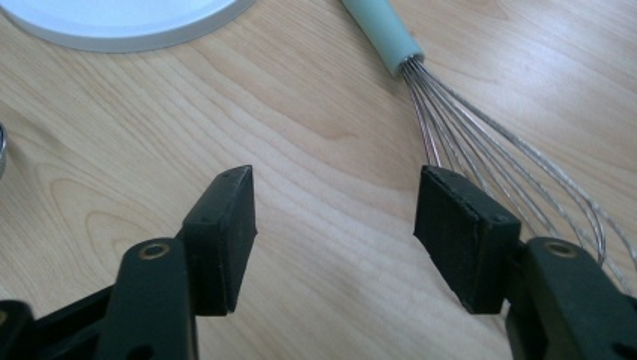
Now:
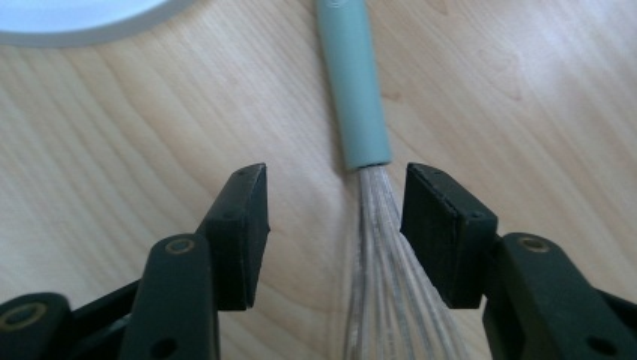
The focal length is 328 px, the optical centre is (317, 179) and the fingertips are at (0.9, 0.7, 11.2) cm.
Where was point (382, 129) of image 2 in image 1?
[408, 34]
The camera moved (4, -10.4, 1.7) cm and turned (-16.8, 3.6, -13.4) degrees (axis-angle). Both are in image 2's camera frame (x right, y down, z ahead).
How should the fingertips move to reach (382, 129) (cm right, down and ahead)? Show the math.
Match in image 1: (408, 34)
Lens distortion: small
With the camera's turn undone = (408, 34) rotated by (16.8, -3.6, 13.4) degrees = (450, -67)
Shift in y = -67 - 129 = -196 px
Pixels from centre = -67 - 179 = -246 px
Depth = (focal length × move down - pixels from centre × move ahead) / shift = (328 × (-10.4) - (-246) × 1.7) / (-196) = (-3411.2 - (-418.2)) / (-196) = -2993 / (-196) = 15.3 cm
Right of the camera = (x - centre x) × depth / focal length = (382 - 317) × 15.3 / 328 = 3.0 cm
Down from the camera = (y - centre y) × depth / focal length = (129 - 179) × 15.3 / 328 = -2.3 cm
From the fingertips = (right, down, depth) - fingertips = (3.0, -2.3, 15.3) - (0.9, 0.7, 11.2) = (2.1, -3.0, 4.1) cm
Is that point where the fingertips would close? no
